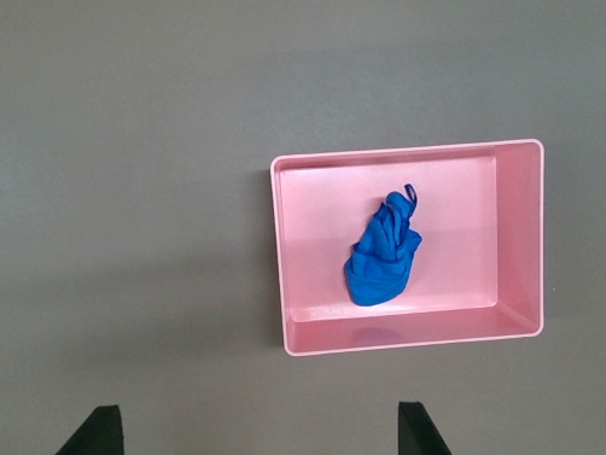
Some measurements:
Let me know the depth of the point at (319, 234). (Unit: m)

I'd say 0.647 meters.

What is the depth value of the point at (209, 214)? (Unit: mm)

I'd estimate 636 millimeters.

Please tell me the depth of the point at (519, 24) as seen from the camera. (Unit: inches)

Depth: 24.7 inches.

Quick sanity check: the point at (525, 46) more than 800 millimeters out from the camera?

No

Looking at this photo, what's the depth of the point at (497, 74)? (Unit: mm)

The depth is 633 millimeters.

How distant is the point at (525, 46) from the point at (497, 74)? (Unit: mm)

51 millimeters or so.

